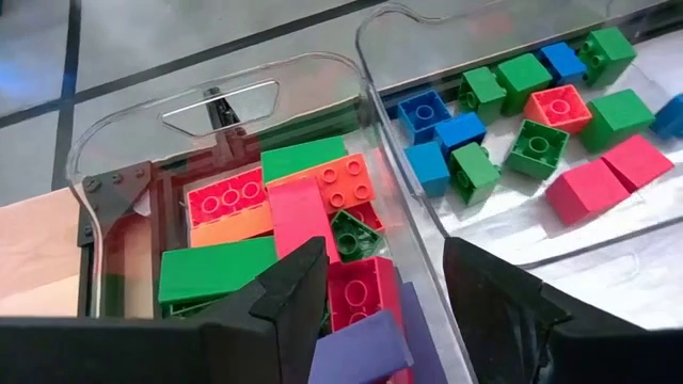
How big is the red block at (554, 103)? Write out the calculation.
Physical size ≈ 4.4 cm
Opposite edges: (531, 95), (591, 116)
Size in pixels = sqrt((591 - 531)^2 + (116 - 95)^2) = 64 px
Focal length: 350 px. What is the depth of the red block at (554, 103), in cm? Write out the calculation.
Distance = focal length * physical size / size in pixels = 350 * 4.4 / 64 = 24.1 cm
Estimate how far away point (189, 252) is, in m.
0.205
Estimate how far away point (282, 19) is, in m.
1.721
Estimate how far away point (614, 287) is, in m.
0.225
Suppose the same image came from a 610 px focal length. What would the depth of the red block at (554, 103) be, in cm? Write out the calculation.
Distance = focal length * physical size / size in pixels = 610 * 4.4 / 64 = 41.9 cm
